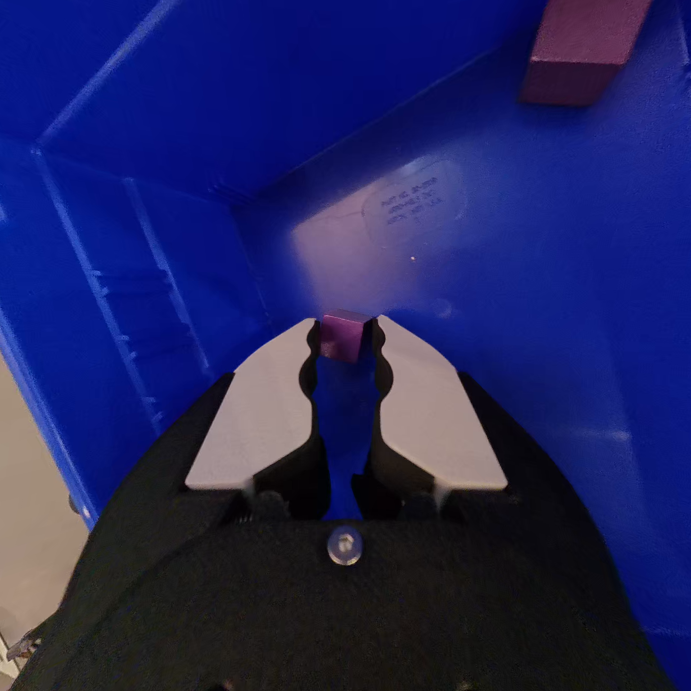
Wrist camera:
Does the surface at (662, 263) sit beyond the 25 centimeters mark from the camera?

No.

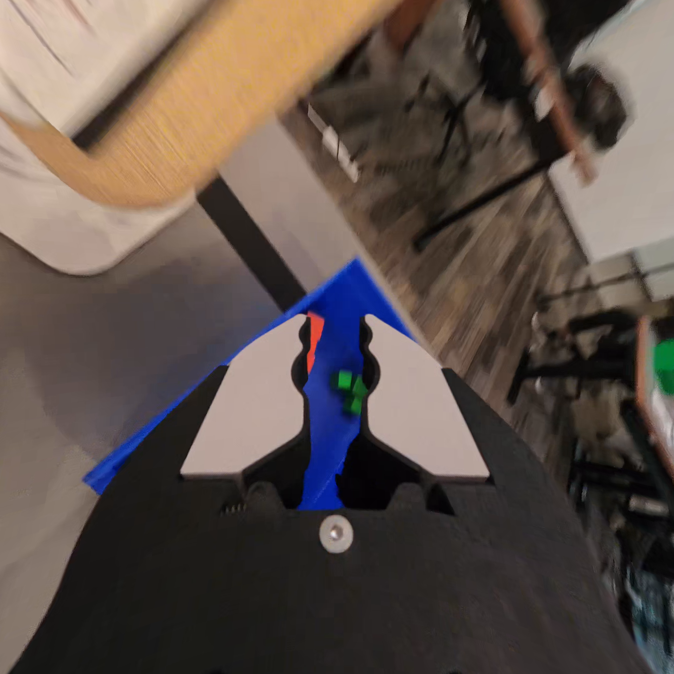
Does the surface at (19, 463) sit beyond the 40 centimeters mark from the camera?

No.

